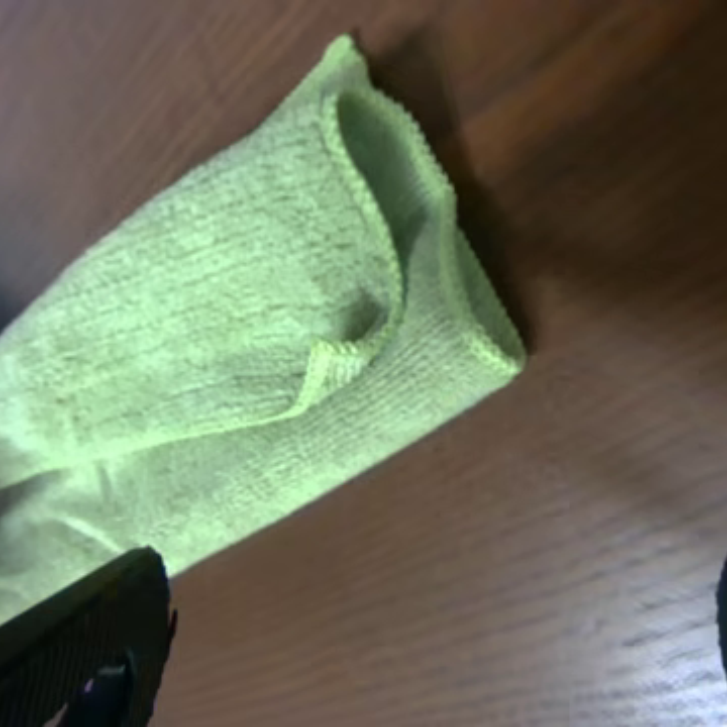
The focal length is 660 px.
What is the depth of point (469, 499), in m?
0.170
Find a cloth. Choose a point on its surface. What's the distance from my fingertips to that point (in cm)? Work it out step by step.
Where the fingertips would meet: pixel (432, 601), depth ≈ 9.5 cm
Cloth: pixel (271, 332), depth ≈ 17.8 cm
Forward = object depth - fingertip depth = 17.8 - 9.5 = 8.3 cm
Right of the fingertips ≈ -4.4 cm
Down from the fingertips ≈ -4.3 cm
Straight-line distance = sqrt(forward^2 + right^2 + down^2) = sqrt(8.3^2 + (-4.4)^2 + (-4.3)^2) = 10.3 cm
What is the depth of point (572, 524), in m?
0.155
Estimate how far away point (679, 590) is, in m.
0.142
